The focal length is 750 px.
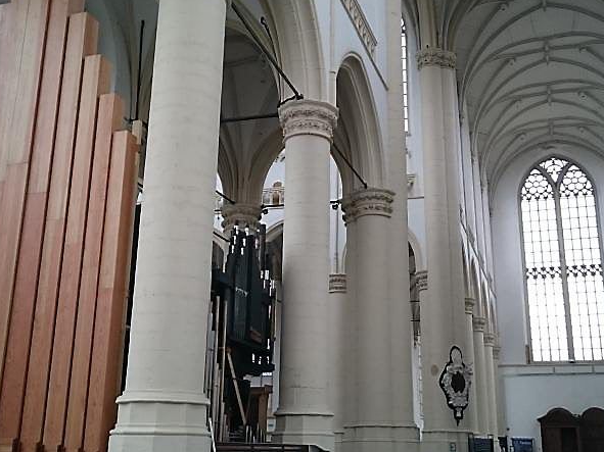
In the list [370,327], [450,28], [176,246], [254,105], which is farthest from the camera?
[450,28]

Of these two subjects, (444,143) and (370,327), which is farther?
(444,143)

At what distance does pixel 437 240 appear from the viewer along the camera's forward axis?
19.1m

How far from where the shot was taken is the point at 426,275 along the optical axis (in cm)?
1922

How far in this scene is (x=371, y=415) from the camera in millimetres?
12794

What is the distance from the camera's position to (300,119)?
419 inches

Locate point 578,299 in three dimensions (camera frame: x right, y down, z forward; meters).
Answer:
(12.26, 3.26, 33.99)

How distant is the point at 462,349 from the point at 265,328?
9.47 m

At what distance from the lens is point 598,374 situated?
32.6 meters

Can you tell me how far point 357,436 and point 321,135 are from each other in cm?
540

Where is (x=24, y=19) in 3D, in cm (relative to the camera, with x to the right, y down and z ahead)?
(-306, -227, 810)

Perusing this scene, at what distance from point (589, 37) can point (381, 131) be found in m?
16.4

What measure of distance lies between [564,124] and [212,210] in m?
29.7

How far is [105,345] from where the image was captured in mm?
6826

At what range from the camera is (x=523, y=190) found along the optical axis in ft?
118

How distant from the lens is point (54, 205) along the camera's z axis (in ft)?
24.5

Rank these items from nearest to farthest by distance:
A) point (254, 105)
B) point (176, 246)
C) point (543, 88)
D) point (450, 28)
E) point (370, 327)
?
1. point (176, 246)
2. point (370, 327)
3. point (254, 105)
4. point (450, 28)
5. point (543, 88)

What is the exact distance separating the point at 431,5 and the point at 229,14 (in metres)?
8.55

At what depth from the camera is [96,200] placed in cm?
734

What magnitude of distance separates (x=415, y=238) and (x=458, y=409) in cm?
670

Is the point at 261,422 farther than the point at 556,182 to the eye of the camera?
No

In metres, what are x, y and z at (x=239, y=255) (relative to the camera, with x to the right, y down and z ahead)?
(-0.87, 0.41, 10.42)

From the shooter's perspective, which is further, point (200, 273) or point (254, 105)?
point (254, 105)
